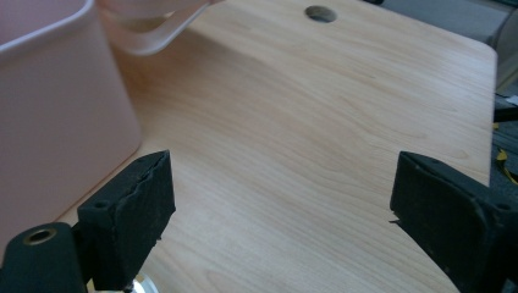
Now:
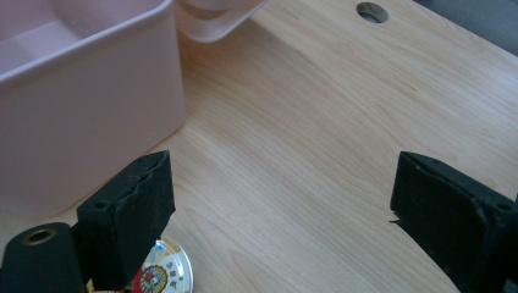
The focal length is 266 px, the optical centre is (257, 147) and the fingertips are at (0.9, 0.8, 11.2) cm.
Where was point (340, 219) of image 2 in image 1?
[319, 216]
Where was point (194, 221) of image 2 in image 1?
[162, 245]
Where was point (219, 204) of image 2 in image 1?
[187, 222]
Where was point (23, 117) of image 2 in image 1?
out of view
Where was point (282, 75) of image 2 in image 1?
[240, 82]
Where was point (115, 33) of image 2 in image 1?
[30, 41]
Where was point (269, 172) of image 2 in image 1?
[237, 180]
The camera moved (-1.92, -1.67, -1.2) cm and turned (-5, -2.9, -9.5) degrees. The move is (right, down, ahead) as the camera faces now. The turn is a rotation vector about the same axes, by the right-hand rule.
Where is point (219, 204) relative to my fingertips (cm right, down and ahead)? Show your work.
Same point in image 1: (187, 222)
Lens distortion: small
Corrected for the turn = (187, 222) rotated by (5, 2.9, 9.5) degrees = (193, 186)
Parallax in x = 193 - 219 = -26 px
Pixels from centre = 193 - 257 = -64 px
Depth = (focal length × move right - pixels from centre × move ahead) / parallax = (266 × (-1.92) - (-64) × (-1.2)) / (-26) = (-510.72 - 76.8) / (-26) = -587.52 / (-26) = 22.6 cm
Right of the camera = (x - centre x) × depth / focal length = (219 - 257) × 22.6 / 266 = -3.2 cm
Down from the camera = (y - centre y) × depth / focal length = (204 - 147) × 22.6 / 266 = 4.8 cm
From the fingertips = (right, down, depth) - fingertips = (-3.2, 4.8, 22.6) - (0.9, 0.8, 11.2) = (-4.1, 4.0, 11.4) cm
Between the fingers? no
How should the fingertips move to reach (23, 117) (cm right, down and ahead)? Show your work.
Same point in image 1: out of view, so can't triangulate
Estimated depth ≈ 12.9 cm
Right of the camera ≈ -11.5 cm
Down from the camera ≈ -1.4 cm
From the fingertips = (right, down, depth) - fingertips = (-11.5, -1.4, 12.9) - (0.9, 0.8, 11.2) = (-12.4, -2.2, 1.7) cm
Between the fingers? no
